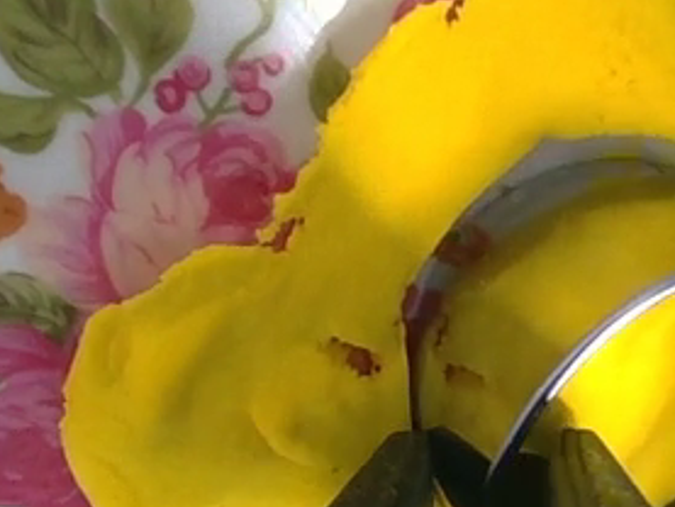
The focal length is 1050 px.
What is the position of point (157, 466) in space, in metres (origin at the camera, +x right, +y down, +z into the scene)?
(-0.023, 0.028, 0.141)

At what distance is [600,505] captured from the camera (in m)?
0.102

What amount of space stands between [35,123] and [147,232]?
18mm

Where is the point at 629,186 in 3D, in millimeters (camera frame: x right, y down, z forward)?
(40, -9, 139)

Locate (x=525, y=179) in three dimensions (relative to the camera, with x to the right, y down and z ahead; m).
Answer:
(0.026, -0.010, 0.141)

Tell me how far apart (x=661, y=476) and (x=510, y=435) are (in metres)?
0.042

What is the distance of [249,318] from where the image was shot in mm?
136

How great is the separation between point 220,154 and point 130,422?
0.118ft

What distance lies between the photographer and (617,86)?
13.7cm

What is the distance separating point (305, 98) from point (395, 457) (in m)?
0.045

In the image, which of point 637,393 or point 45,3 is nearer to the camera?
point 45,3

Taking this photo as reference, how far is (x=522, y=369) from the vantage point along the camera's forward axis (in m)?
0.130

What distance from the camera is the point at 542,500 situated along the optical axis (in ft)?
0.417

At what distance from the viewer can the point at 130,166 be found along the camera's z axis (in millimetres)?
131

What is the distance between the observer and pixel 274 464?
144mm

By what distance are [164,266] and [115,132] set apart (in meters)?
0.018

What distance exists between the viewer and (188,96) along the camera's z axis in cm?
13.0

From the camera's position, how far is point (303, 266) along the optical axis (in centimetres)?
13.6

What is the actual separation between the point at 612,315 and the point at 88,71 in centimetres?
6.7
